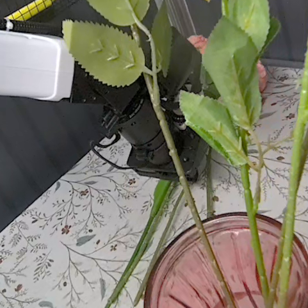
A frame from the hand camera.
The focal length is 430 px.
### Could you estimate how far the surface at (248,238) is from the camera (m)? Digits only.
0.280

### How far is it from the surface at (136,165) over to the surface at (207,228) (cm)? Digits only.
30.2

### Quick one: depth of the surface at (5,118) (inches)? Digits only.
30.9

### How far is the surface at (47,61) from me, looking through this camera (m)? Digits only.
0.405

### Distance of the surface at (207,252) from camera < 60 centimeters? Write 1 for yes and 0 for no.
1

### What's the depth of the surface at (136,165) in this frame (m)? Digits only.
0.581

